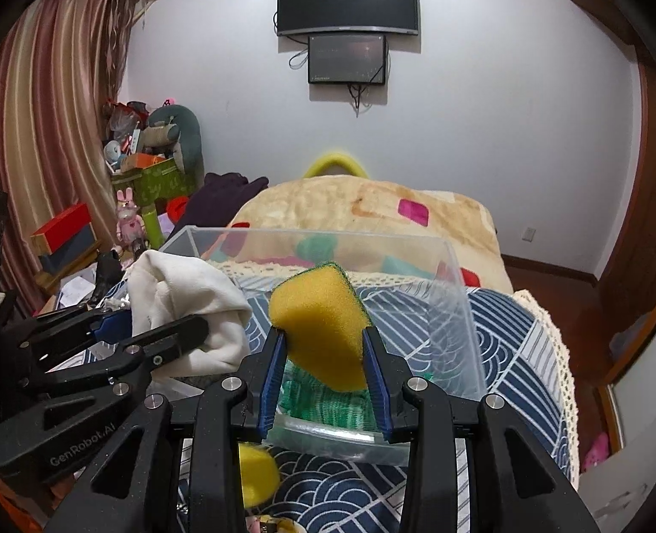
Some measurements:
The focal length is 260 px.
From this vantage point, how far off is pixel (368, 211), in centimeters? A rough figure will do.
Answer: Around 62cm.
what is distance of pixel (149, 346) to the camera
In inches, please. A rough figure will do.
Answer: Around 4in.
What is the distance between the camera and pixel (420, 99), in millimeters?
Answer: Around 1095mm.
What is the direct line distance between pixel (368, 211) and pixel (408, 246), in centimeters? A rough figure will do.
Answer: Around 43cm.
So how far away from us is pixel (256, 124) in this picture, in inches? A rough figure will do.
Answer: Around 53in.
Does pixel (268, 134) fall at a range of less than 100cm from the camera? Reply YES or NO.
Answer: NO.
